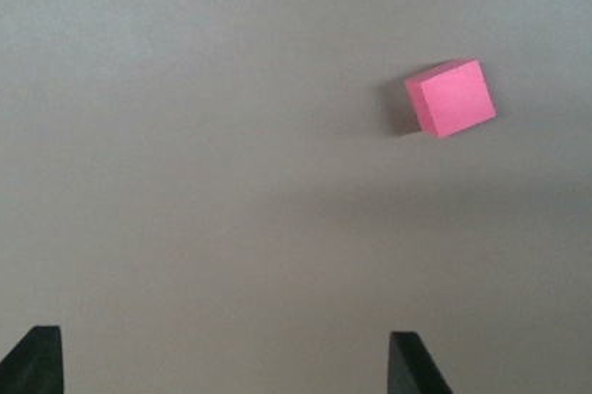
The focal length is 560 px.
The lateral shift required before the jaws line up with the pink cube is 19.1 cm to the right.
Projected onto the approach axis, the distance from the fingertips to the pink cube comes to 38.1 cm.
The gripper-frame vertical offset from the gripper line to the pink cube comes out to 8.4 cm up.
